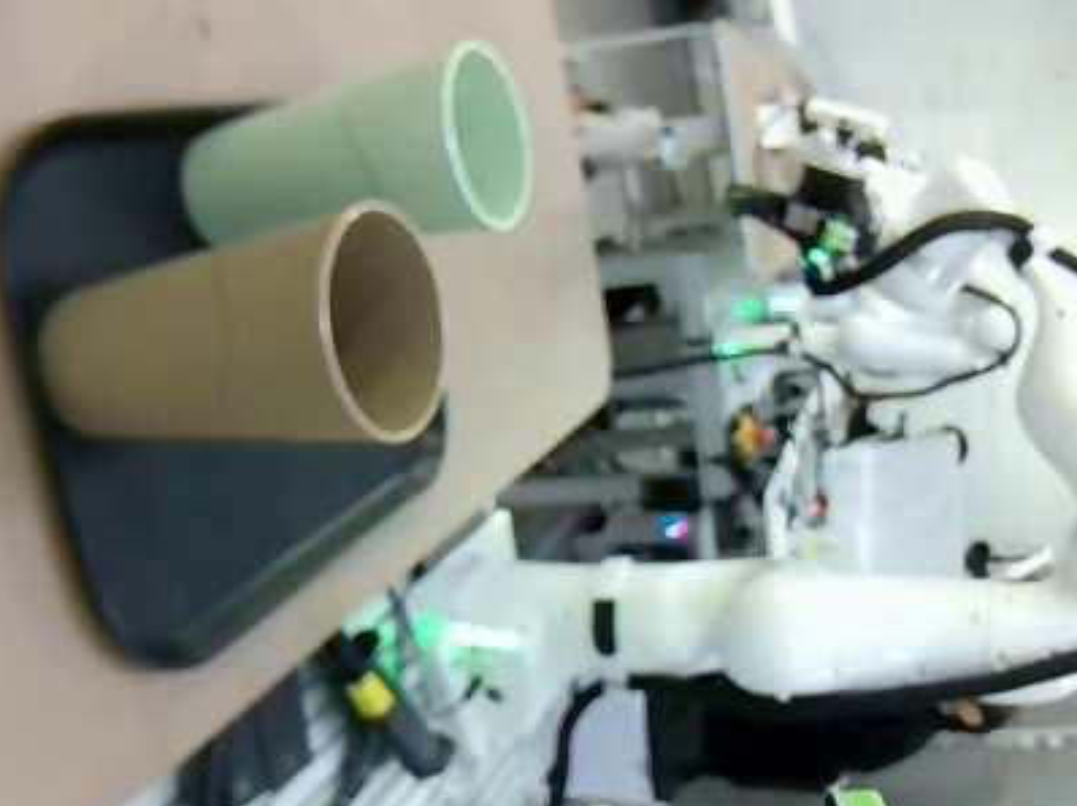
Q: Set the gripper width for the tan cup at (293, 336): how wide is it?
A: approx. 0.071 m
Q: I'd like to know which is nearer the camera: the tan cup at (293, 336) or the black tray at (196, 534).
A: the tan cup
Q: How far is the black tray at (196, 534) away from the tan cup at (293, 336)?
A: approx. 0.197 m
